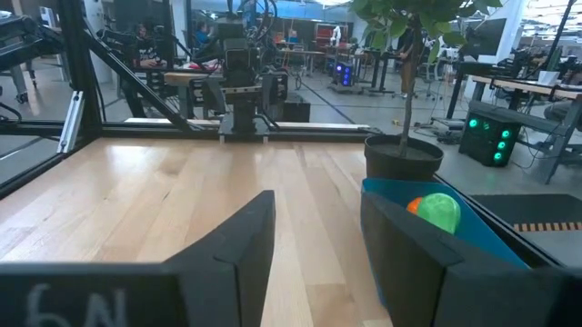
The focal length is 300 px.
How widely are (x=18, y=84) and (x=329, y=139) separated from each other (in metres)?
4.694

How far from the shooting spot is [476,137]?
3285 millimetres

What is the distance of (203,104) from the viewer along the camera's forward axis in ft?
1.835

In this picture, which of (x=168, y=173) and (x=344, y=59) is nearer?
(x=168, y=173)

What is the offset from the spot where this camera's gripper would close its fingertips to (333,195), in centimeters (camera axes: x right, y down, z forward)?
(6.5, 4.0, 40.3)

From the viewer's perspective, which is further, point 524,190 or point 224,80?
point 524,190

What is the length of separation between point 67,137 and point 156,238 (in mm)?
423

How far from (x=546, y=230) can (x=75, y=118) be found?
112.33 inches

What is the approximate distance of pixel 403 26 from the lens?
1.228 feet

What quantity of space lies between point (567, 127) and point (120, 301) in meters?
3.831

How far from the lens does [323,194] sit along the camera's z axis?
513 mm

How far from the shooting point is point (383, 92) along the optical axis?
564.2 centimetres

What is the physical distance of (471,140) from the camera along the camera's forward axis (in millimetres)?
3365

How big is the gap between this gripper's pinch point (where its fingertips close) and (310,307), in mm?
222

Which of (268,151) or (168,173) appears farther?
(268,151)

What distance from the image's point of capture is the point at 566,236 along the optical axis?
6.772 feet

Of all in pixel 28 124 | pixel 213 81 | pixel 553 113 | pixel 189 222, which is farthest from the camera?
pixel 553 113

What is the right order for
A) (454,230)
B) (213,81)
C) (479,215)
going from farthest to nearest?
(213,81) → (479,215) → (454,230)

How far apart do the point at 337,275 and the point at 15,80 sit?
5.093 meters

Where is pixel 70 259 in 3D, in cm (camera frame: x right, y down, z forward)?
(-24.7, 11.0, 32.9)

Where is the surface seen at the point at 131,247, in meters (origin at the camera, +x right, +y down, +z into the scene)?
(-0.192, 0.104, 0.355)

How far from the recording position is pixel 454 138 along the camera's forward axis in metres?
3.826

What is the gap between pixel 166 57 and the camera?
2.446 meters

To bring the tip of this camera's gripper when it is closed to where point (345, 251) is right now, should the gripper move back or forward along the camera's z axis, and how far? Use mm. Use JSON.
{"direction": "forward", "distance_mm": 266}

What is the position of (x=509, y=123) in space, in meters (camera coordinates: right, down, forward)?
(2.261, -0.391, 2.992)

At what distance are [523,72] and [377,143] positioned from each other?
3.893 metres

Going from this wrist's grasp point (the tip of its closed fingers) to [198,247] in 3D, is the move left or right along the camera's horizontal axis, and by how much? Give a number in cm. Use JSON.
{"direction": "left", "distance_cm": 3.0}
